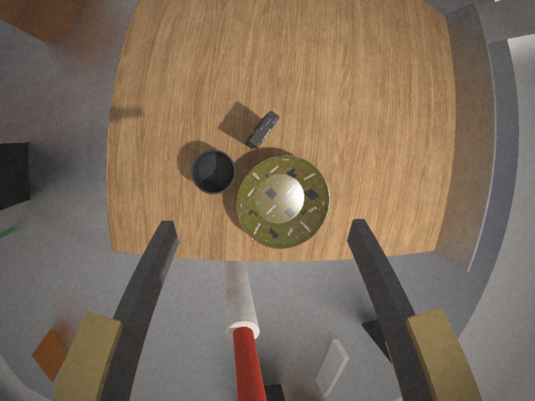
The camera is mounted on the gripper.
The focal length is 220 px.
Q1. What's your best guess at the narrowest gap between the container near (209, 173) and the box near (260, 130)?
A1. 3.8 cm

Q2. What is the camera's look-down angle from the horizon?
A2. 74 deg

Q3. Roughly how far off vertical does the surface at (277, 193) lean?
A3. 90 deg

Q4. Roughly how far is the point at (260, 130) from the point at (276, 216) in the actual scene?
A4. 20.2 cm

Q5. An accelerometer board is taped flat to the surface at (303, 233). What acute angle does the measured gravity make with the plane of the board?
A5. 38 deg

